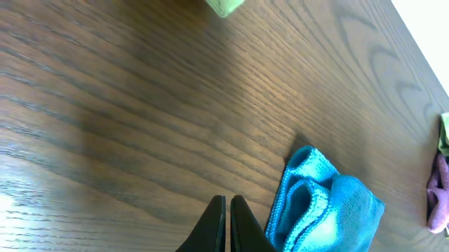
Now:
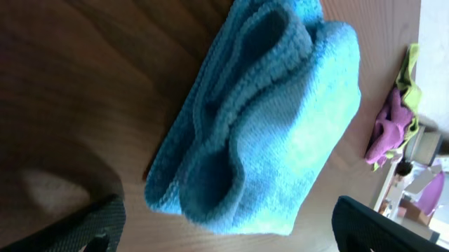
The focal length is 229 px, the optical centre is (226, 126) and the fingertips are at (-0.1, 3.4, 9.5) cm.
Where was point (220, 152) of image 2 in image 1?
out of view
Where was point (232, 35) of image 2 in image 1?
[285, 193]
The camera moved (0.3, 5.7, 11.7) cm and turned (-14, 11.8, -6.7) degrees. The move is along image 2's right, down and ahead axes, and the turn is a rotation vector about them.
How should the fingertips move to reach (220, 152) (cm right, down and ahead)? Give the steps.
In image 1: out of view, so can't triangulate
Depth by eye ≈ 9.7 cm
Right of the camera = (x - centre x) * depth / focal length = (220 - 226) * 9.7 / 229 = -0.3 cm
Down from the camera = (y - centre y) * depth / focal length = (152 - 126) * 9.7 / 229 = 1.1 cm
Offset = (right, down, depth) - fingertips = (-0.3, 1.1, 9.7) - (-0.1, 3.4, 9.5) = (-0.2, -2.3, 0.2) cm
Is that point where the fingertips would close? no
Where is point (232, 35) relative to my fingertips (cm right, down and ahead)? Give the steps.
In image 1: (285, 193)
Lens distortion: small
Corrected for the turn = (285, 193) rotated by (14, -11.8, 6.7) degrees = (231, 137)
Shift in y = 137 - 35 = 102 px
Pixels from centre = 137 - 126 = 11 px
Depth = (focal length * move down - pixels from centre * move ahead) / shift = (229 * 5.7 - 11 * 11.7) / 102 = (1305.3 - 128.7) / 102 = 1176.6 / 102 = 11.5 cm
Right of the camera = (x - centre x) * depth / focal length = (232 - 226) * 11.5 / 229 = 0.3 cm
Down from the camera = (y - centre y) * depth / focal length = (35 - 126) * 11.5 / 229 = -4.6 cm
Offset = (right, down, depth) - fingertips = (0.3, -4.6, 11.5) - (-0.1, 3.4, 9.5) = (0.4, -8.0, 2.0) cm
Is that point where the fingertips would close? no
